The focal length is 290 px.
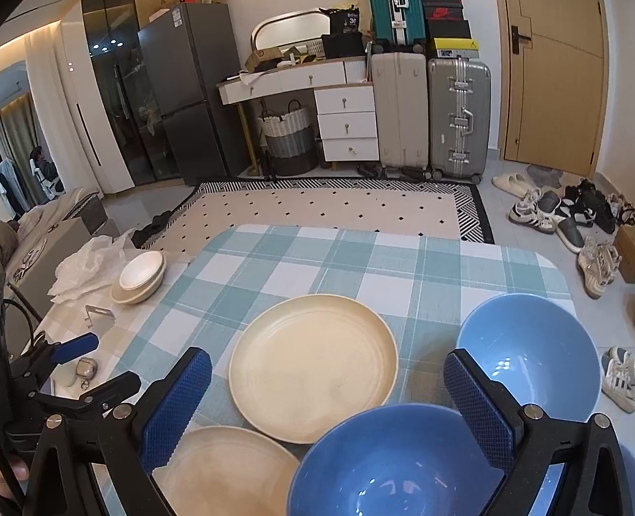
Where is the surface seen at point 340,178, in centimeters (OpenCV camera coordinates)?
(16.1, -56.1, 193.6)

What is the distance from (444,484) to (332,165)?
2.111 meters

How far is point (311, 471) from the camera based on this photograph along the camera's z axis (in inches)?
7.57

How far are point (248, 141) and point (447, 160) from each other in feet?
5.057

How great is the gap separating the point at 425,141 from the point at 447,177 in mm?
295

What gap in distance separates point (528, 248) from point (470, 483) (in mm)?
1373

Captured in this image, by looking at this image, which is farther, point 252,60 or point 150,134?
point 150,134

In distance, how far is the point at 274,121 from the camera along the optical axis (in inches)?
71.61

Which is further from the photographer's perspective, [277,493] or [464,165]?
[464,165]

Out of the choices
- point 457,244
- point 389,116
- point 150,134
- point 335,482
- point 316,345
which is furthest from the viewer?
point 150,134

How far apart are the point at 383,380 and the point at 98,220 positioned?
1978 millimetres

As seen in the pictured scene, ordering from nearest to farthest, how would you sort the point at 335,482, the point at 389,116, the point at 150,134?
the point at 335,482
the point at 389,116
the point at 150,134

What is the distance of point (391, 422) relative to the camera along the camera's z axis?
0.217 meters

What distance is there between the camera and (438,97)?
1398 mm

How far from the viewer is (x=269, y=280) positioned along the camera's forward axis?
510 mm

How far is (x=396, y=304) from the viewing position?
41.7 cm

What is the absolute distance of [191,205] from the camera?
206.3cm

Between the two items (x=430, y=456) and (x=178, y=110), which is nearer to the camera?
(x=430, y=456)

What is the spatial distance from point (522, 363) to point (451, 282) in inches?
7.21

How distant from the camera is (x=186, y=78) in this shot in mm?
1680

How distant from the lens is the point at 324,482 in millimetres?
198

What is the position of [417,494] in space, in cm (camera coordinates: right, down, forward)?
(10.0, 24.0, 20.0)

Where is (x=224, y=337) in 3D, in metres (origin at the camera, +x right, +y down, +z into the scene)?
(-0.150, 0.126, 0.428)
